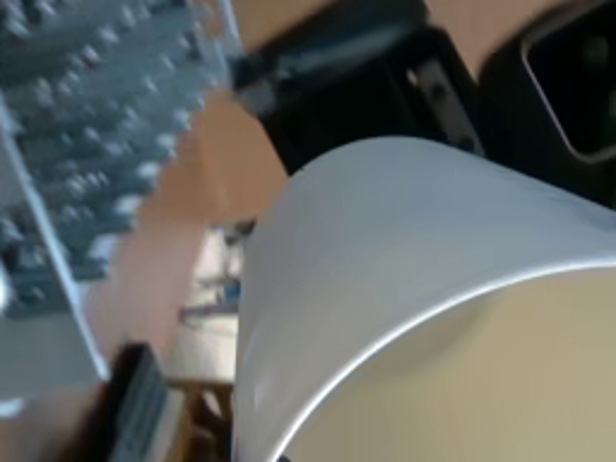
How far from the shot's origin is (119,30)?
0.65m

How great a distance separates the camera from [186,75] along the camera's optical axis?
2.362 feet

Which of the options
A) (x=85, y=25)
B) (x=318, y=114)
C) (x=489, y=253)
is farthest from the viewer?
(x=85, y=25)

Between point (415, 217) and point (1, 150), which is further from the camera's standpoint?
point (1, 150)

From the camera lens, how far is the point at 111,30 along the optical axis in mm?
643

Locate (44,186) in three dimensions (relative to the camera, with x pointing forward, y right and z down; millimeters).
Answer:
(523, -183, -31)

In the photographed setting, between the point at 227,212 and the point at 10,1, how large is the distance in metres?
0.54

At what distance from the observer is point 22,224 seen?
37.2 cm

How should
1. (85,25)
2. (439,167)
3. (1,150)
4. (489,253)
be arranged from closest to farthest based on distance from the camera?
(489,253), (439,167), (1,150), (85,25)

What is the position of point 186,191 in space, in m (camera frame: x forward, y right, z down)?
(0.913, -0.146, -0.047)

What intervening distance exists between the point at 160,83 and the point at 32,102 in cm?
17.0

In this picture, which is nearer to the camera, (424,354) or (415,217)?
(415,217)

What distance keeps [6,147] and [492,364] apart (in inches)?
10.21

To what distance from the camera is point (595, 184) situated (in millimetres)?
240

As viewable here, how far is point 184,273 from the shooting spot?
85.9 cm

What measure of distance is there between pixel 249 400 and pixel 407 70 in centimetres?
17.7

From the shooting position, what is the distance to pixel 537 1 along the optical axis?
0.85 metres

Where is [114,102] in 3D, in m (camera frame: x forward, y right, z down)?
(0.621, -0.159, -0.105)

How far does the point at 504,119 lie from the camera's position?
0.815ft

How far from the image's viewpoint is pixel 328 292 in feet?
0.33

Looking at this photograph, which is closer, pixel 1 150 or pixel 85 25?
pixel 1 150

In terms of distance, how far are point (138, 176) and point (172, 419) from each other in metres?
0.24

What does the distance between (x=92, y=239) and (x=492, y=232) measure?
44.0 centimetres
